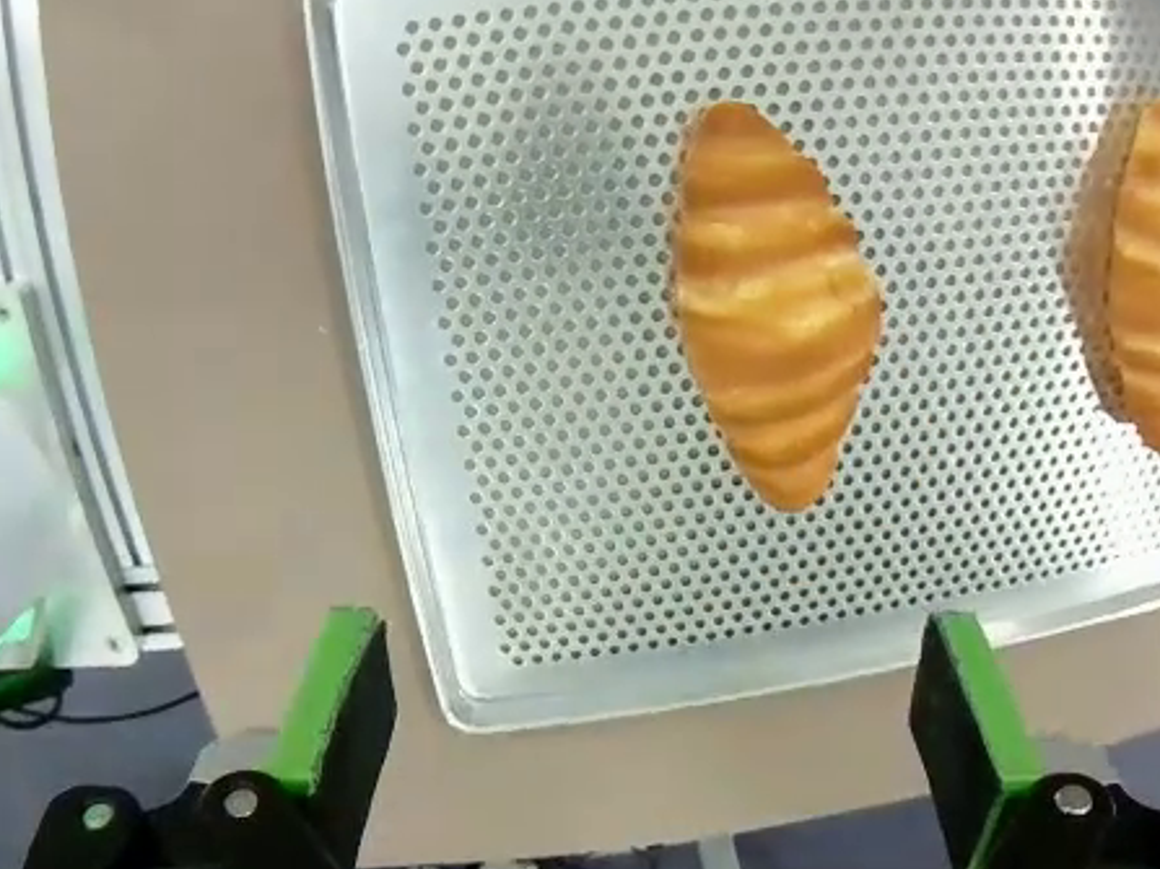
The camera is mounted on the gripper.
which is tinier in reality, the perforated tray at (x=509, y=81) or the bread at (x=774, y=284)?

the bread

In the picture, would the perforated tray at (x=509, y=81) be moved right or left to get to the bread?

right

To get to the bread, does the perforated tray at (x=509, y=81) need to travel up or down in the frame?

down

